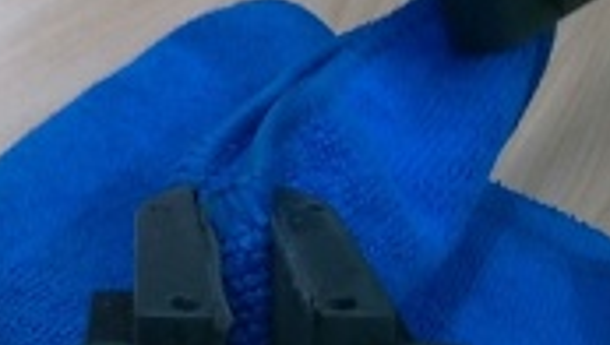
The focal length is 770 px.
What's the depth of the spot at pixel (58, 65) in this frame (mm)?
232
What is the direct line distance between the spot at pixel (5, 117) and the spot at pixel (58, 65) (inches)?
1.1
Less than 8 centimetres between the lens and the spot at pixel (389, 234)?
no
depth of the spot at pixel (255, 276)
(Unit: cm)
9.4
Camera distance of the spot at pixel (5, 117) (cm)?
21.2
